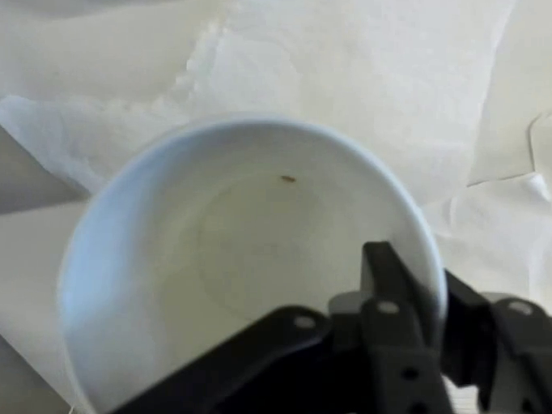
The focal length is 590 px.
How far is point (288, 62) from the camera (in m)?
0.297
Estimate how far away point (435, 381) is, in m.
0.096
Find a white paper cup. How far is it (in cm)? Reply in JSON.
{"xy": [223, 232], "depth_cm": 20.8}
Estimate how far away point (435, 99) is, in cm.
30.1
